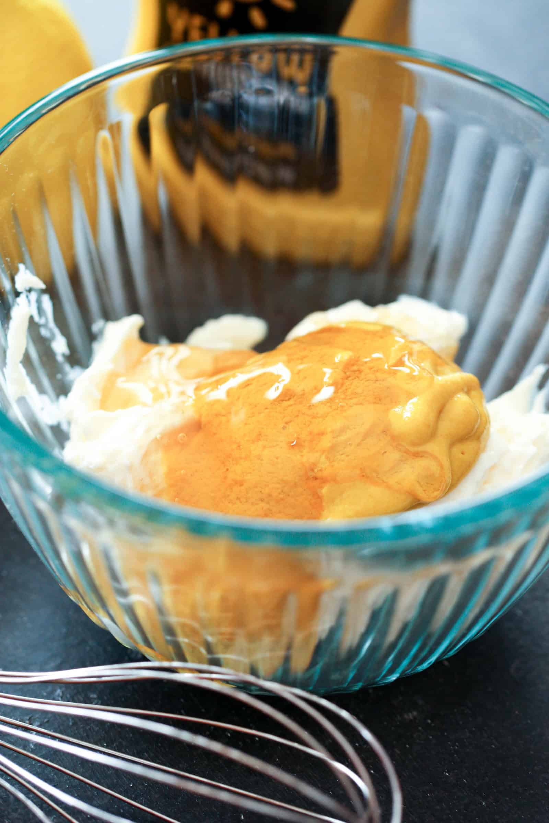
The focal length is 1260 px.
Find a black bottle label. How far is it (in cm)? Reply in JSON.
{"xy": [254, 119], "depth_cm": 38.1}
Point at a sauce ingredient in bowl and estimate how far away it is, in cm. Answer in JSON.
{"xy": [324, 430], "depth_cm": 31.1}
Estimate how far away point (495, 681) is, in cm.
32.3
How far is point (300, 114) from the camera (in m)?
0.381
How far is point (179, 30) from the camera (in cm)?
42.1
